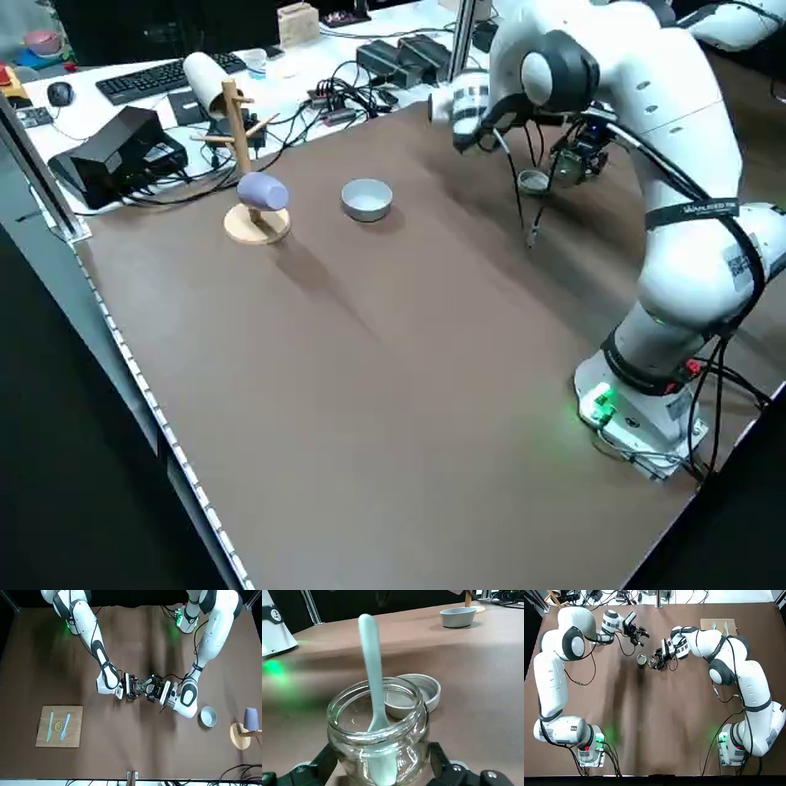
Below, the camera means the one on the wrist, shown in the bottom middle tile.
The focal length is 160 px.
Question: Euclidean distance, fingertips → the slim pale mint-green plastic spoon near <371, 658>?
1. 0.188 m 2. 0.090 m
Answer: 2.

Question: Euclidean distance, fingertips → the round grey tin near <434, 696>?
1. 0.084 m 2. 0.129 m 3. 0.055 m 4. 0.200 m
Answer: 1.

